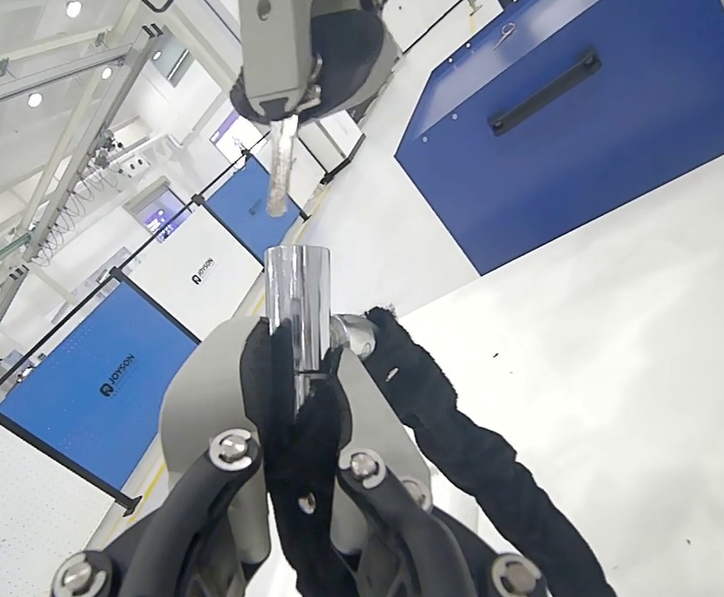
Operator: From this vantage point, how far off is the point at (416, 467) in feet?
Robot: 0.3 ft
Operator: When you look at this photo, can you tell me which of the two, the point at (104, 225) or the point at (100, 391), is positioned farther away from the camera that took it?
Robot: the point at (104, 225)
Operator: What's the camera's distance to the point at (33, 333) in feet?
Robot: 15.9 ft
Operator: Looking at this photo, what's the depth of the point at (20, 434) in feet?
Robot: 7.1 ft
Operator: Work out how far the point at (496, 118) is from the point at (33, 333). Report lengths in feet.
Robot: 20.0 ft
